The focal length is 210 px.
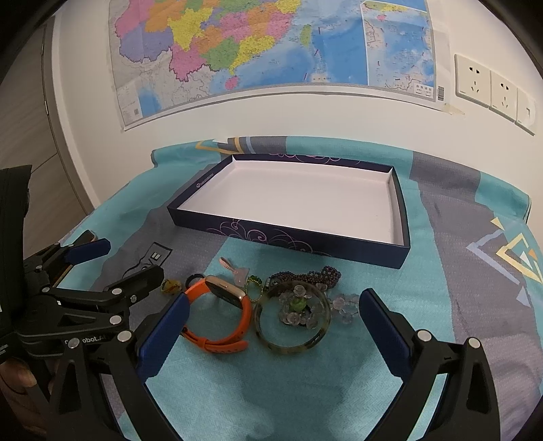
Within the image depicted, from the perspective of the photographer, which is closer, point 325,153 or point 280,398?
point 280,398

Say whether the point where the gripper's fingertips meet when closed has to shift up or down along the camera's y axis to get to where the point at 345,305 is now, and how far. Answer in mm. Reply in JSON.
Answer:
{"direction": "down", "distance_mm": 21}

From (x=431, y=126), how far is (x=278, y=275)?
1.265 feet

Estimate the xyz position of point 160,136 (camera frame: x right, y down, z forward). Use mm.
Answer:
(-348, -302, 524)

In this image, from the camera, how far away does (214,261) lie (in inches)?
8.72

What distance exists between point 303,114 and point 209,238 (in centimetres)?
30.1

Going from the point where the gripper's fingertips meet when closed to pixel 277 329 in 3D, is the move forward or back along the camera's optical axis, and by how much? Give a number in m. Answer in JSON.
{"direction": "forward", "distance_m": 0.027}

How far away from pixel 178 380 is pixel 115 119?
87.2 cm

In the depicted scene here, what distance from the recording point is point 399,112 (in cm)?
28.1

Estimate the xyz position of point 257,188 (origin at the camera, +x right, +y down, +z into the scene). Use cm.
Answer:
(-2.4, -7.2, 32.3)

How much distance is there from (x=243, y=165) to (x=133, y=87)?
51.2cm

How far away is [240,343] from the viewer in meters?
0.137

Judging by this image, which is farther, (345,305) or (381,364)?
(345,305)

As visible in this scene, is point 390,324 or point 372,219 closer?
point 390,324

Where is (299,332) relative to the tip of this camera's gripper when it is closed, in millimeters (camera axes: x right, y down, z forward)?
(20, 42, 22)

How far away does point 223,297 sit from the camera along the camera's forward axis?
0.580 feet

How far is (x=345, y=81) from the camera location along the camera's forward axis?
0.286 metres

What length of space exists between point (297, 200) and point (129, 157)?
0.742 m

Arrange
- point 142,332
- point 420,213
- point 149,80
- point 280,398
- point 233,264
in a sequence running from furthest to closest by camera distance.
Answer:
point 149,80
point 420,213
point 233,264
point 280,398
point 142,332

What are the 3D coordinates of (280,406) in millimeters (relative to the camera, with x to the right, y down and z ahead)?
(5, 119, 107)

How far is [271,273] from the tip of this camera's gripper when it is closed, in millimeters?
72

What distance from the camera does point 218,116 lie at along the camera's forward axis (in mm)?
425

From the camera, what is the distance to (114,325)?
7.5cm

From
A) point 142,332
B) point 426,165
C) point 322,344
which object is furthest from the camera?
point 426,165

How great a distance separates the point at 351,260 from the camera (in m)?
0.197

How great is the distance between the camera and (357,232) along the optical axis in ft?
0.743

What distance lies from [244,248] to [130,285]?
0.136m
